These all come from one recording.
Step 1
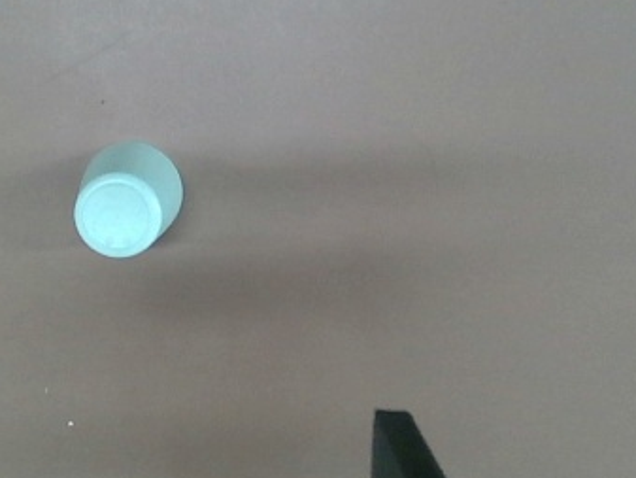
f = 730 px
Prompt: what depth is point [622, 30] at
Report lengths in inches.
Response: roughly 21.7 inches

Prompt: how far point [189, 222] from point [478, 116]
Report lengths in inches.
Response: roughly 9.0 inches

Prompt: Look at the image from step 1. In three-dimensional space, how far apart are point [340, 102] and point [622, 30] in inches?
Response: roughly 8.3 inches

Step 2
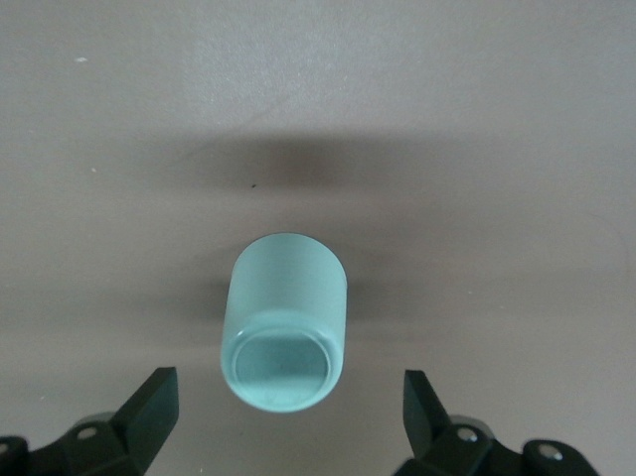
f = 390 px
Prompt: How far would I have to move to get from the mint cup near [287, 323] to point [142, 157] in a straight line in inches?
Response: roughly 5.3 inches

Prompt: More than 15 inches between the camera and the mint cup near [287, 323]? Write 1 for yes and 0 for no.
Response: 0

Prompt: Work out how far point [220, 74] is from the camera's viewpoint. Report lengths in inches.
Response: roughly 8.2 inches

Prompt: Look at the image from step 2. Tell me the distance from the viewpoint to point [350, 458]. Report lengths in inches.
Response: roughly 11.9 inches

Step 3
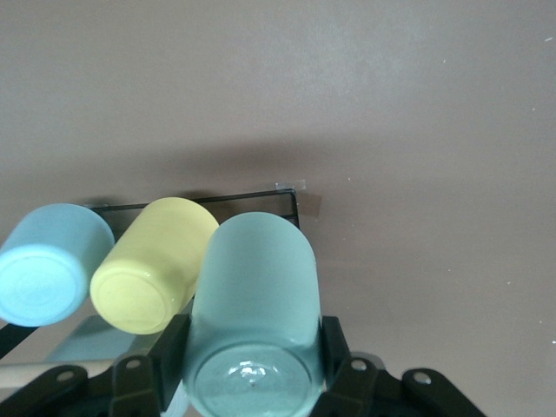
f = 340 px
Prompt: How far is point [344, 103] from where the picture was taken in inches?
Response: roughly 12.5 inches

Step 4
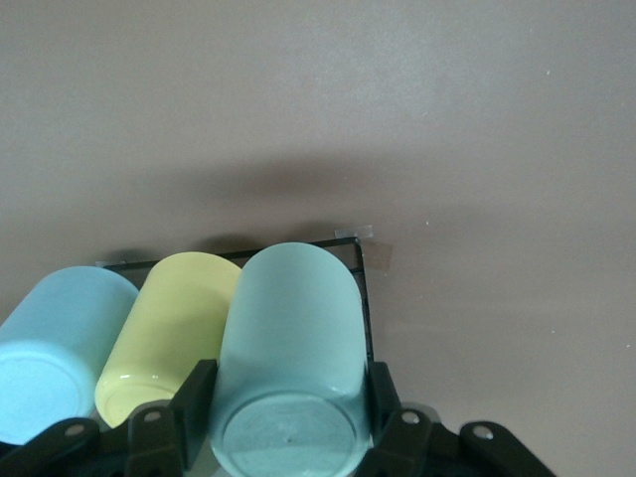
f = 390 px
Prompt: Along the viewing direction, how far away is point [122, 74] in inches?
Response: roughly 11.1 inches

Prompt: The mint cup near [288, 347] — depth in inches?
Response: roughly 5.3 inches

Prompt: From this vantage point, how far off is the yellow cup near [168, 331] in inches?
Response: roughly 7.2 inches

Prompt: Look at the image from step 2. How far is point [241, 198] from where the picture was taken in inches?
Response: roughly 9.1 inches

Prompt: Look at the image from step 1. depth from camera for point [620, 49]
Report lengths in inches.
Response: roughly 21.9 inches

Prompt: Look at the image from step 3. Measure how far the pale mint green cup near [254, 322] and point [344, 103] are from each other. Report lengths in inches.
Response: roughly 9.7 inches

